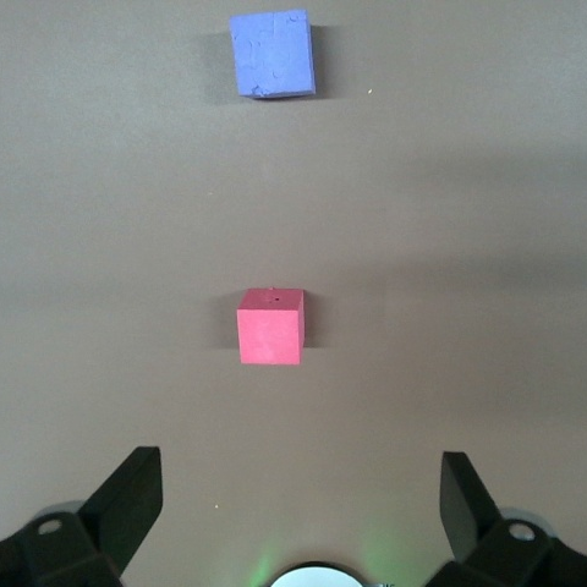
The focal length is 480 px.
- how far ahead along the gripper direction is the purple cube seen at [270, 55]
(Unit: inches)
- Along where the gripper points, the separation between its tips and the purple cube seen at [270, 55] is 9 in.
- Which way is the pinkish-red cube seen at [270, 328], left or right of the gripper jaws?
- To reach the pinkish-red cube seen at [270, 328], the hand has to go left.
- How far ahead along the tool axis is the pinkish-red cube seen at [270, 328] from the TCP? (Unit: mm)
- The axial distance from the jaws to the pinkish-red cube seen at [270, 328] is 300 mm.
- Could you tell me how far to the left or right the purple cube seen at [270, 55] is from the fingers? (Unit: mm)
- The sideways correction needed to align the end effector with the purple cube seen at [270, 55] is 39 mm to the left.
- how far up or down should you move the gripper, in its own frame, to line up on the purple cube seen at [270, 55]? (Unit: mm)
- In the end effector's frame, the vertical correction needed to align with the purple cube seen at [270, 55] is 237 mm up.
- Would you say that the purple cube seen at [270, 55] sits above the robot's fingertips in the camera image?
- Yes.
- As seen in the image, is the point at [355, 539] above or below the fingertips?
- The point at [355, 539] appears below the fingertips in the image.
